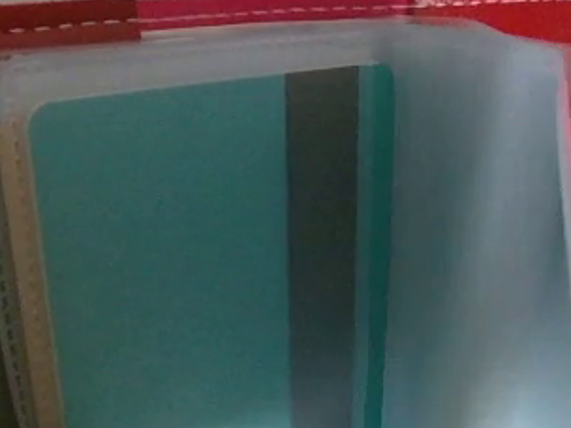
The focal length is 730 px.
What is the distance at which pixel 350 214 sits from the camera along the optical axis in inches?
4.12

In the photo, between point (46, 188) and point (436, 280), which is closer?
point (46, 188)

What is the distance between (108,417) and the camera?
0.091 metres

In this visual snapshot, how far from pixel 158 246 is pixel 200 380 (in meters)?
0.021

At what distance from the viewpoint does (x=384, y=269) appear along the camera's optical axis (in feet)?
0.363

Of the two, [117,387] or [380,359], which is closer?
[117,387]

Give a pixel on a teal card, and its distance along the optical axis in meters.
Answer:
(179,331), 0.093 meters

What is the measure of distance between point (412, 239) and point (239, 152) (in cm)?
3.0

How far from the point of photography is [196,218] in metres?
0.091

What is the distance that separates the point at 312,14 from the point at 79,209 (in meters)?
0.047

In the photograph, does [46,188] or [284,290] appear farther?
[284,290]

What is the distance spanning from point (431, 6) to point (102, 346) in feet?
0.236

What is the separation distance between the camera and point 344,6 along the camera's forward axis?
0.110m

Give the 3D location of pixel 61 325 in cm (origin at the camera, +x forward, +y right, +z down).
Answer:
(8.4, -2.6, 1.3)

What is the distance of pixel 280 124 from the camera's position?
95mm

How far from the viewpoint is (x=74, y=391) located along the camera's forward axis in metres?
0.087

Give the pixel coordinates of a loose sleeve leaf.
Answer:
(478, 254)

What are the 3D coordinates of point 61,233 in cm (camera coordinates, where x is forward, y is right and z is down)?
(8.1, -2.5, 0.2)

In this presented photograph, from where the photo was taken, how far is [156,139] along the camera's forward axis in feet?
0.279
